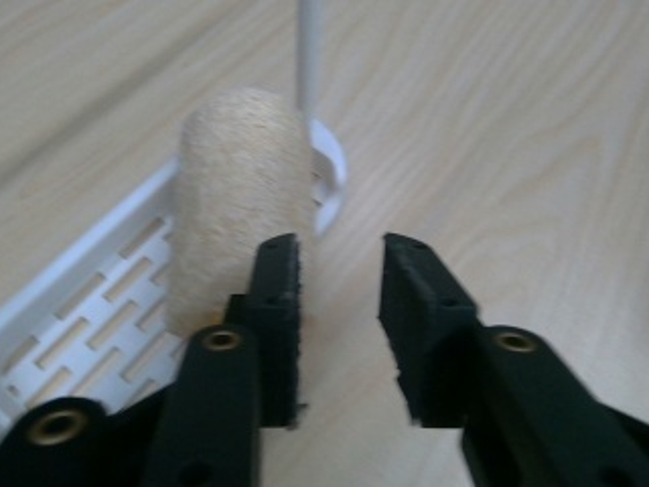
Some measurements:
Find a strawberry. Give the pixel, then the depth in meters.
not in this picture
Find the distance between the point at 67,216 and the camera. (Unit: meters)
0.18 meters
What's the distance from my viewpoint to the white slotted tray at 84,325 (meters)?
0.16 meters
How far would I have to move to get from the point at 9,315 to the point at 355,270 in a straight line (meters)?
0.13 meters
